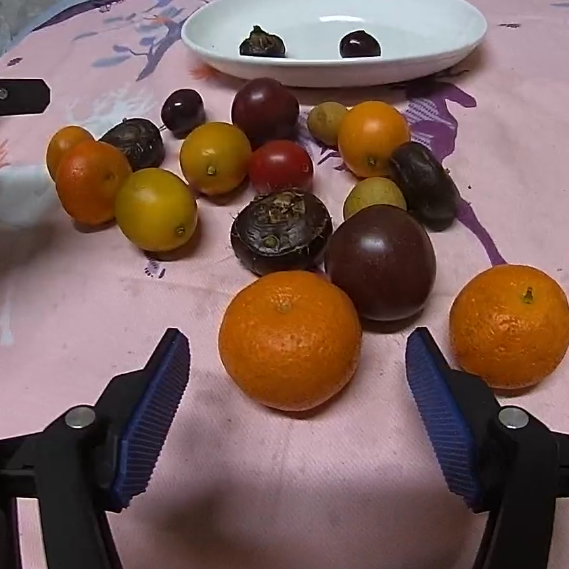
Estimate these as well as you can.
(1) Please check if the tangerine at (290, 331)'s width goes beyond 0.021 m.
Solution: yes
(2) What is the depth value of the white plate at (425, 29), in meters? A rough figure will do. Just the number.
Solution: 0.34
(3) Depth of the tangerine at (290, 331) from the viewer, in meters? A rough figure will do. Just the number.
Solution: 0.12
